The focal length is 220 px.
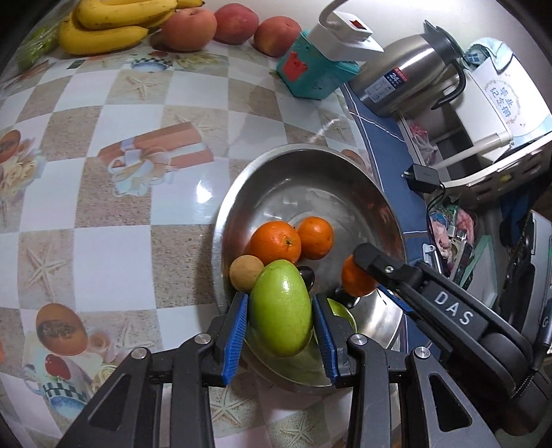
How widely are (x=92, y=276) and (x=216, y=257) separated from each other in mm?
96

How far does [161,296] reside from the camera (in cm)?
13.1

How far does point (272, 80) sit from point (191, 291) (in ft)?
0.90

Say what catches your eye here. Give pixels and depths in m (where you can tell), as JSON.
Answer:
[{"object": "steel kettle", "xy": [405, 74]}, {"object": "small tan round fruit", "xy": [245, 272], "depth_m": 0.137}, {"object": "green mango", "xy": [281, 306], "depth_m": 0.098}, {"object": "teal box", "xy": [309, 74], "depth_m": 0.226}]

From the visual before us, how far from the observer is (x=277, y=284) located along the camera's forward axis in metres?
0.10

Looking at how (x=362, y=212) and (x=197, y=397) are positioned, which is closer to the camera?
(x=197, y=397)

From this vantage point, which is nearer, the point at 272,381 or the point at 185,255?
the point at 272,381

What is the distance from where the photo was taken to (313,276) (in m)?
0.17

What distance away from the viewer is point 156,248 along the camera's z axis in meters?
0.14

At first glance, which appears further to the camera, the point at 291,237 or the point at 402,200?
the point at 402,200

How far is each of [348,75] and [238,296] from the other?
294mm

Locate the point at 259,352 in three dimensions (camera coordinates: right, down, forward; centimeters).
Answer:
(-1.1, 8.3, 12.4)

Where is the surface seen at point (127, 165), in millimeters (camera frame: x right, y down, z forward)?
(-119, -50, 140)

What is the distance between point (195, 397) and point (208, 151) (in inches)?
7.08

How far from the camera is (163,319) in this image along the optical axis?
0.13 m

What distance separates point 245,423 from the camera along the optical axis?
0.406 feet

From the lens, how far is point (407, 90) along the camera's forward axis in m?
0.32

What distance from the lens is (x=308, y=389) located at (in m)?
0.13
